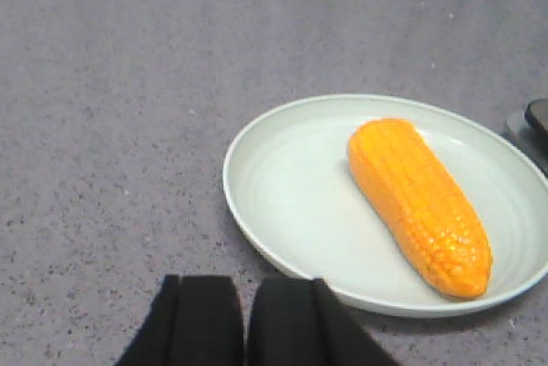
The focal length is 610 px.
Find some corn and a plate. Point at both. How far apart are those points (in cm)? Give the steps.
Corn: pixel (403, 180), depth ≈ 34.6 cm
Plate: pixel (295, 202), depth ≈ 38.1 cm
Offset across the image ≈ 6.0 cm
Depth offset = 38.1 - 34.6 = 3.5 cm
Total distance = √(offset across the image² + depth offset²) = √(6.0² + 3.5²) = 6.9 cm
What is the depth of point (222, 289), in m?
0.109
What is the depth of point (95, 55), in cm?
53.3
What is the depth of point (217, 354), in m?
0.090
